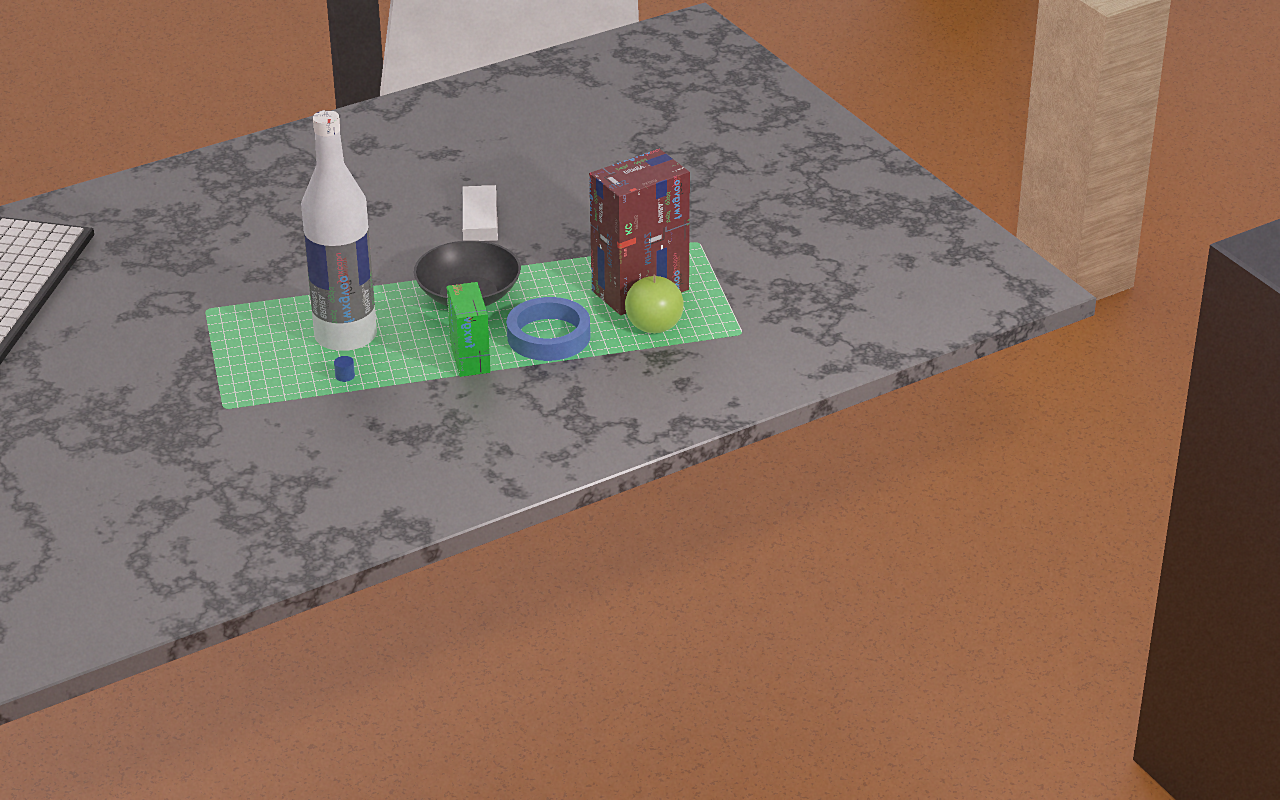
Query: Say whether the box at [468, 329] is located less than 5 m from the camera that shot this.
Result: Yes.
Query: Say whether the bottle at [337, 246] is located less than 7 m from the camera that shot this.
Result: Yes.
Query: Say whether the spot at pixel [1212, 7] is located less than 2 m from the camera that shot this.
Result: No.
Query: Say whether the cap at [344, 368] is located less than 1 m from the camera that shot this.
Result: No.
